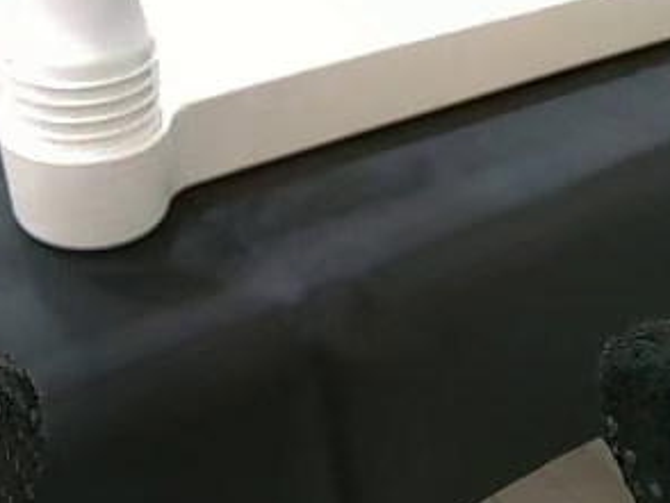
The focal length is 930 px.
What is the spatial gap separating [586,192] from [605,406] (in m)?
0.207

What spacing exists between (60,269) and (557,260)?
0.153m

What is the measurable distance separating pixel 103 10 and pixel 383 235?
10.3 centimetres

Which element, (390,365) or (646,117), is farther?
(646,117)

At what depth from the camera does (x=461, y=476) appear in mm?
302

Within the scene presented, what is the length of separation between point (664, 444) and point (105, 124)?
0.668 ft

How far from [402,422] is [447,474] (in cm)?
3.3

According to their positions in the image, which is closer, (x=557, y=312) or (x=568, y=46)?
(x=557, y=312)

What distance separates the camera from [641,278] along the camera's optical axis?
32.5 centimetres

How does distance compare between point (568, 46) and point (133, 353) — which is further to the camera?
point (568, 46)

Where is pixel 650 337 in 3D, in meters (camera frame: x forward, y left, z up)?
(0.099, -0.033, -0.009)

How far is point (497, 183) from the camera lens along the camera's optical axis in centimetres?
30.5

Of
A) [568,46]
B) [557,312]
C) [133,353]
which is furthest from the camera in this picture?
[568,46]

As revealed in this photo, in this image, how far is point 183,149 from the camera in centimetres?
29.1

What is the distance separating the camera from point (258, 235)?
0.916 feet

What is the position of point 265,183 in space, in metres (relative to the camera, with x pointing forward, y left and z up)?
(0.302, 0.023, 0.022)

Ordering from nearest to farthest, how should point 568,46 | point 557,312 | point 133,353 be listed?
point 133,353, point 557,312, point 568,46

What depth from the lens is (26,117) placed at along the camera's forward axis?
0.842ft

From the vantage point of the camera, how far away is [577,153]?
32.3cm

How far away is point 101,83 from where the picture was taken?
0.257 m

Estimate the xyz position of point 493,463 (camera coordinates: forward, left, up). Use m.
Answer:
(0.309, -0.052, -0.071)

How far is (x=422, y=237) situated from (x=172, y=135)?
0.083 metres

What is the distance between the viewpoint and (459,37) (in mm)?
344
